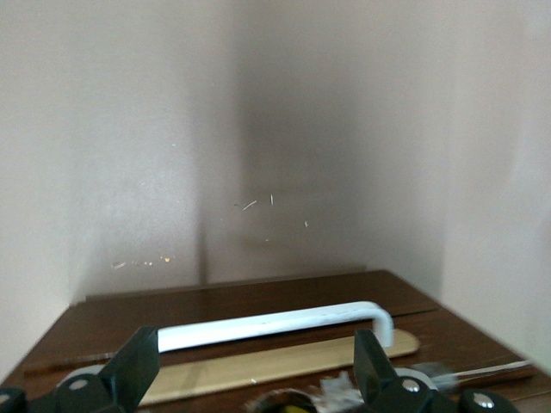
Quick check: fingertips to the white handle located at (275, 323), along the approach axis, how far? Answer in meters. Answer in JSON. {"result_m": 0.059}
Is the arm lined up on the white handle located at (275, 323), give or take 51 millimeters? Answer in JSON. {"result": true}
